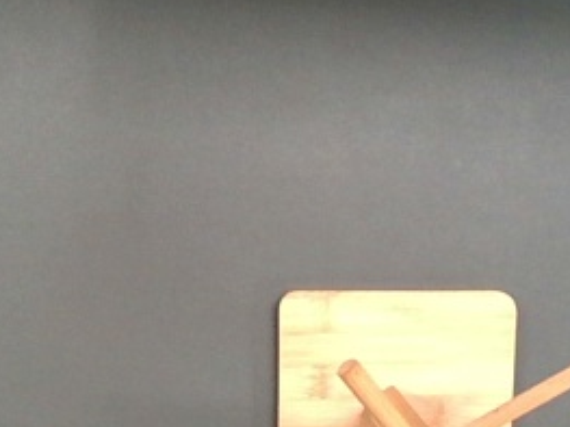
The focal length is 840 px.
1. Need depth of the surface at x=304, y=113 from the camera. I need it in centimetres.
58.3
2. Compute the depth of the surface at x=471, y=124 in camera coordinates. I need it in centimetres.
58.8
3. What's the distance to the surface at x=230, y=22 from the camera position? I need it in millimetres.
582
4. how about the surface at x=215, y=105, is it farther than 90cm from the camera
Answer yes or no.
no
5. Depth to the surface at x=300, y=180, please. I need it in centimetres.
58.1
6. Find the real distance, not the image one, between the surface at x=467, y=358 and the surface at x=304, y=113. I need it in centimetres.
20.0
